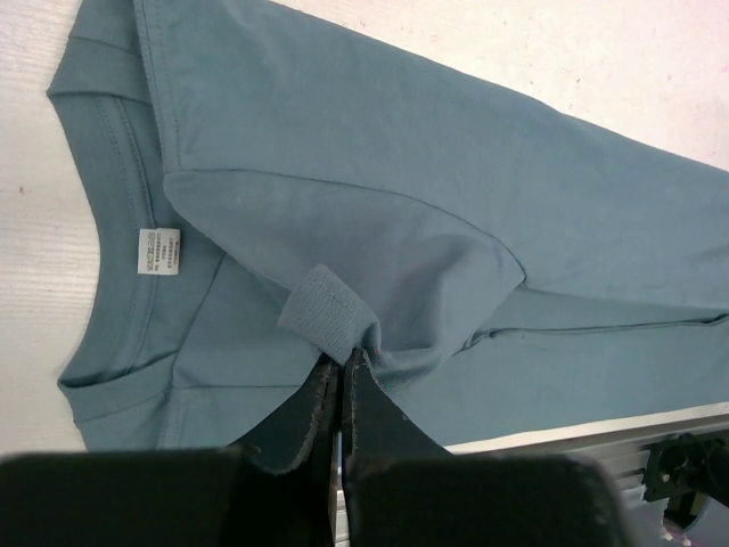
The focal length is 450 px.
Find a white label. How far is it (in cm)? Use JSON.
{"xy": [160, 251], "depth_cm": 23.6}
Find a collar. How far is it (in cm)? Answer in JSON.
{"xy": [108, 194], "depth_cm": 22.5}
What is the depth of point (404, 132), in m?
0.280
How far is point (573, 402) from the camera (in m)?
0.416
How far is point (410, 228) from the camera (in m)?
0.286
